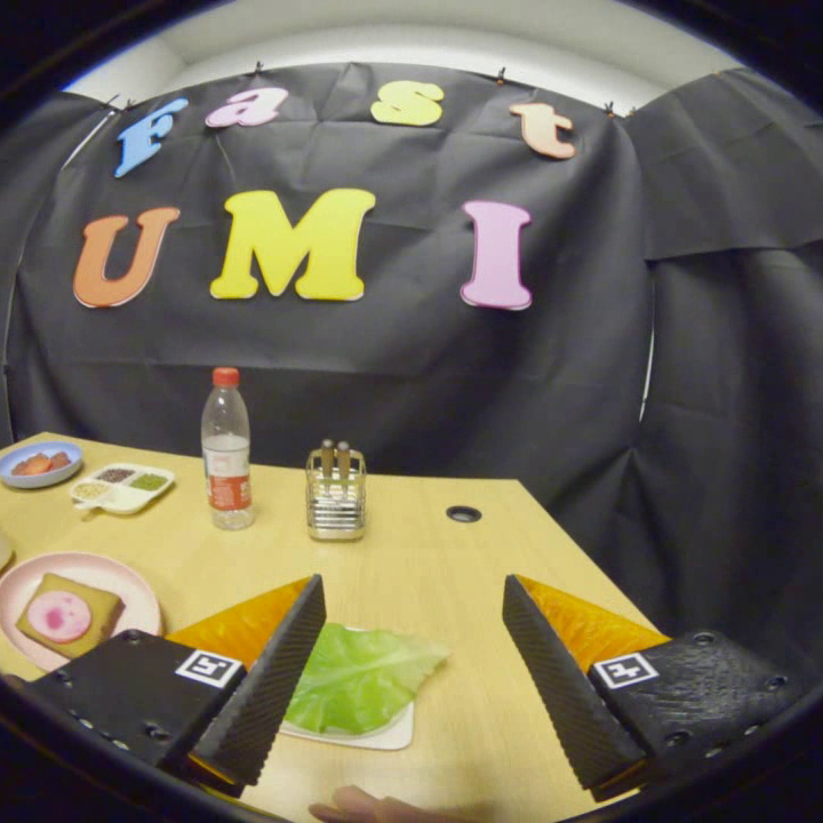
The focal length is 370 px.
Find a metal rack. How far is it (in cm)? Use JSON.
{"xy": [336, 494], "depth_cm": 44.3}
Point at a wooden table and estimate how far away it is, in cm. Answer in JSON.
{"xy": [420, 572], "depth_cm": 39.3}
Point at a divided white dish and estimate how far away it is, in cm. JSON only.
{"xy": [122, 487], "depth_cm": 42.2}
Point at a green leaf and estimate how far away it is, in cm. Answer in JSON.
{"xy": [357, 677], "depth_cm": 20.5}
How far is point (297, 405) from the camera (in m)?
0.77
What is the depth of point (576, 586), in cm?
36.8
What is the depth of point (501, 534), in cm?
50.3
